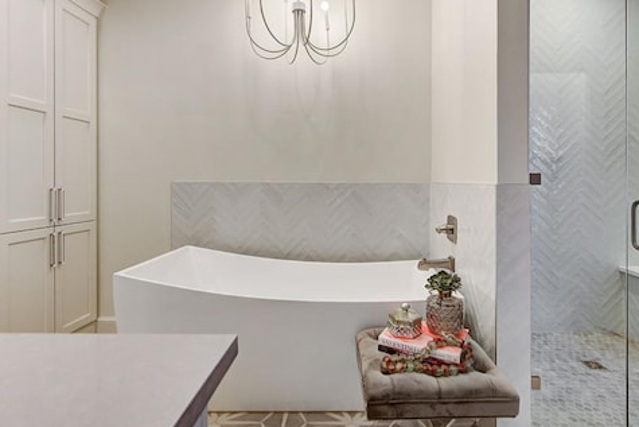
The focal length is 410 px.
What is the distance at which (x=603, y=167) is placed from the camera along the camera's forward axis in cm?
227

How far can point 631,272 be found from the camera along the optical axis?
87.9 inches

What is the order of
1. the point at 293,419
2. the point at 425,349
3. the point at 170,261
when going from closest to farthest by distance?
1. the point at 425,349
2. the point at 293,419
3. the point at 170,261

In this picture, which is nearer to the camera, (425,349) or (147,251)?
(425,349)

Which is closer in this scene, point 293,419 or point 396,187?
point 293,419

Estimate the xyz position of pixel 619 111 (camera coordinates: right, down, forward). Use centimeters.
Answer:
(169, -58, 229)

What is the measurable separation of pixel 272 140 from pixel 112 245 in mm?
1386

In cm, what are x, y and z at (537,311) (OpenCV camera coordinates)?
(102, 46, 193)

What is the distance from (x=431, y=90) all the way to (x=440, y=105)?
0.90 ft

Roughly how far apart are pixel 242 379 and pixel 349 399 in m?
0.53

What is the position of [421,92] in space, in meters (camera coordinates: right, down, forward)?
(0.73, -0.86, 2.88)

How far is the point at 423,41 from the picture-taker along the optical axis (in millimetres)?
2858

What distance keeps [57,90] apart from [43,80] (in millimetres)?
116

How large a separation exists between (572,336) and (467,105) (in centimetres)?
131

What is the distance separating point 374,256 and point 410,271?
0.30 meters

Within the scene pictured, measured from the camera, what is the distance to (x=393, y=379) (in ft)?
4.79

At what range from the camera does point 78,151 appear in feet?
9.04

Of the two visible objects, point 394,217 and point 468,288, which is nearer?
point 468,288

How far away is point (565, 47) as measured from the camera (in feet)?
7.11

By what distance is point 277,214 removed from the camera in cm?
294

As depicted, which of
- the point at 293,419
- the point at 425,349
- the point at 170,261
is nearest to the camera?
the point at 425,349

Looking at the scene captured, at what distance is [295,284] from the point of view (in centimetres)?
283

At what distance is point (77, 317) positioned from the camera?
2768 millimetres
